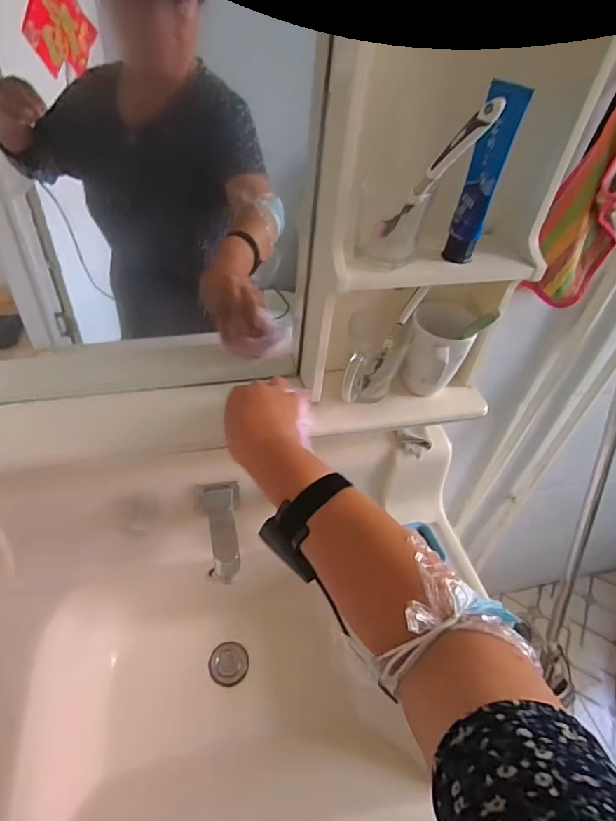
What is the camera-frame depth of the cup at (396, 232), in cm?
48.4
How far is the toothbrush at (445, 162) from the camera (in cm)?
41.5
